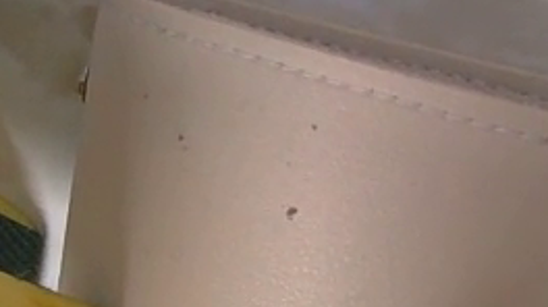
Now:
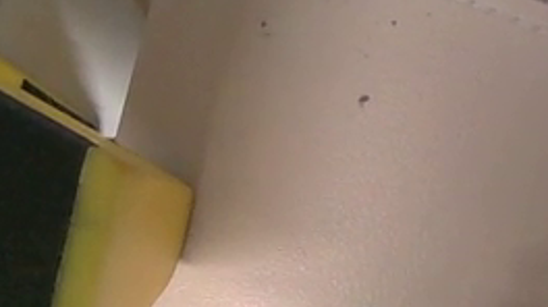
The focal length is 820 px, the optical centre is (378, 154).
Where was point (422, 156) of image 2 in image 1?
[363, 286]
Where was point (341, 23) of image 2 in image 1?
[273, 142]
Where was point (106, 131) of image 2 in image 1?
[64, 237]
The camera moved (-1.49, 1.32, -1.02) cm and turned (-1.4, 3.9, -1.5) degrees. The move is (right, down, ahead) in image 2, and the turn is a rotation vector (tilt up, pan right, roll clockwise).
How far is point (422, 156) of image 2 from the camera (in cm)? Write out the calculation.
Same point in image 1: (363, 286)
Lens distortion: small
With the camera's turn undone = (363, 286) rotated by (1.4, -3.9, 1.5) degrees = (304, 265)
Shift in x = 304 − 422 = -118 px
Pixels from centre = 304 − 378 = -74 px
Depth = (focal length × move right − pixels from centre × move ahead) ÷ shift = (820 × (-1.49) − (-74) × (-1.02)) ÷ (-118) = (-1221.8 − 75.48) ÷ (-118) = -1297.28 ÷ (-118) = 11.0 cm
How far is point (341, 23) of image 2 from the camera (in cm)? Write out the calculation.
Same point in image 1: (273, 142)
Lens distortion: small
With the camera's turn undone = (273, 142) rotated by (1.4, -3.9, 1.5) degrees = (216, 118)
Shift in x = 216 − 341 = -125 px
Pixels from centre = 216 − 378 = -162 px
Depth = (focal length × move right − pixels from centre × move ahead) ÷ shift = (820 × (-1.49) − (-162) × (-1.02)) ÷ (-125) = (-1221.8 − 165.24) ÷ (-125) = -1387.04 ÷ (-125) = 11.1 cm
